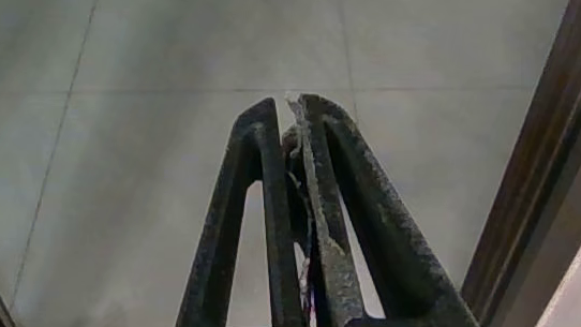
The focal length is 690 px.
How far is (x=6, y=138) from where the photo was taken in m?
1.351

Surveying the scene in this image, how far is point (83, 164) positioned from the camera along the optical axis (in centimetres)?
131.6

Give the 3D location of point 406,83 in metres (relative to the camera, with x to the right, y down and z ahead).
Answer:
(0.243, -0.172, 1.484)

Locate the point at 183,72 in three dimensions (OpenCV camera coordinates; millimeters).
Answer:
(-237, -201, 1494)

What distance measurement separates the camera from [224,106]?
4.697ft

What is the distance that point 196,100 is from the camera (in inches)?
56.64

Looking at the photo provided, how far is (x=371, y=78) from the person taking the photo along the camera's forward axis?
4.898ft

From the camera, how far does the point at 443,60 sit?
5.022ft

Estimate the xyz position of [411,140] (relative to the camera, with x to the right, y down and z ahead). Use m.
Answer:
(0.233, -0.046, 1.379)

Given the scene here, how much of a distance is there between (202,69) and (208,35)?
0.110 meters

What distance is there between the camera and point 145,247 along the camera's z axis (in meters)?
1.206

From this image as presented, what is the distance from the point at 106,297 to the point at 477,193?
689mm

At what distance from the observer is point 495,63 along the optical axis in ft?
5.012

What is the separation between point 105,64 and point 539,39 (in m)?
0.975

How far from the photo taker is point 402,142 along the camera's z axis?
137.8 cm

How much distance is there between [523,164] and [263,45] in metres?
0.971

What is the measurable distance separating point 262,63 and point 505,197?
0.890m
